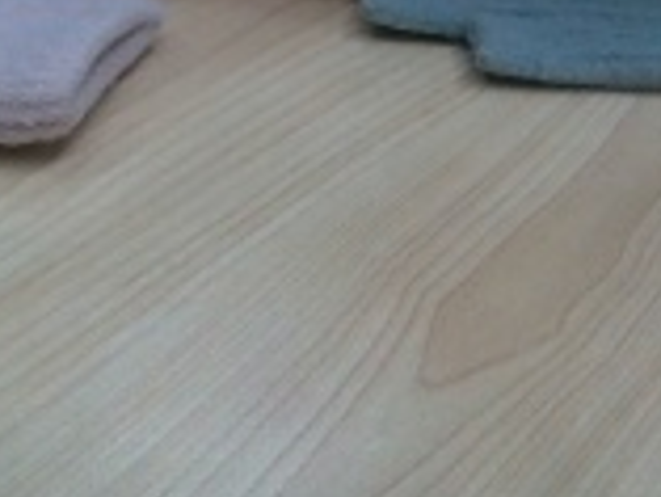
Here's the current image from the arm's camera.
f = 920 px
Relative to the camera, pixel 82,456 sits at a depth of 156 mm.
Relative to the camera, pixel 549,389 sits at a depth of 180 mm.
The camera is separated from pixel 599,351 by 189 mm.
